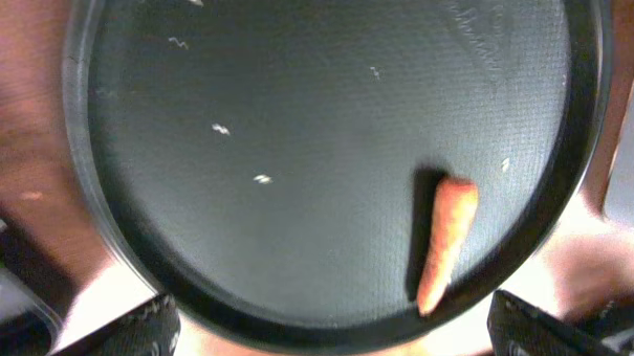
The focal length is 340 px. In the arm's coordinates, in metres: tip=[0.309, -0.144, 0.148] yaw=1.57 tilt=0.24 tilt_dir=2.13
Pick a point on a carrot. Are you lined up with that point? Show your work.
Carrot: at (455, 204)
Going straight down, the gripper lands at: (291, 166)
Gap right in the picture ≈ 0.116 m
Gap up in the picture ≈ -0.027 m
Picture right, in the arm's axes = (cos(yaw), sin(yaw)) = (cos(1.57), sin(1.57)) = (0.001, 1.000)
Picture up, in the arm's axes = (-sin(yaw), cos(yaw)) = (-1.000, 0.001)
Move = gap right × picture right + gap up × picture up = 0.116 × (0.001, 1.000) + (-0.027) × (-1.000, 0.001) = (0.027, 0.116) m
New position = tip + move = (0.309, -0.144) + (0.027, 0.116) = (0.336, -0.028) m
Length of the move = √(0.027² + 0.116²) = 0.119 m
Lined up (within 0.02 m)? 0.119 ≥ 0.02, so no
